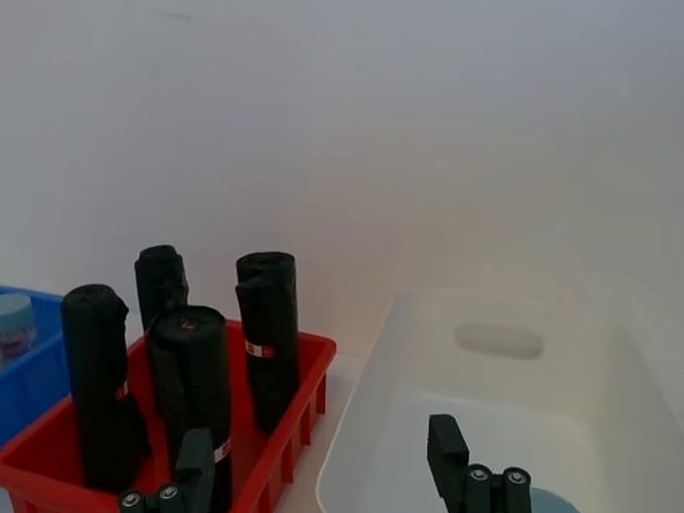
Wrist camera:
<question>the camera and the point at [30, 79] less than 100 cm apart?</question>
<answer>Yes</answer>
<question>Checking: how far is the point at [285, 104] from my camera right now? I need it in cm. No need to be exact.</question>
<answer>53 cm</answer>
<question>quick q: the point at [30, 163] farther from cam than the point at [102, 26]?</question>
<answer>Yes</answer>
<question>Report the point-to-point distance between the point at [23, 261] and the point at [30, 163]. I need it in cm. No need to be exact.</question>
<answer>15 cm</answer>
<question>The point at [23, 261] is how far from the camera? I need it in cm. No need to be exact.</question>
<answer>70 cm</answer>
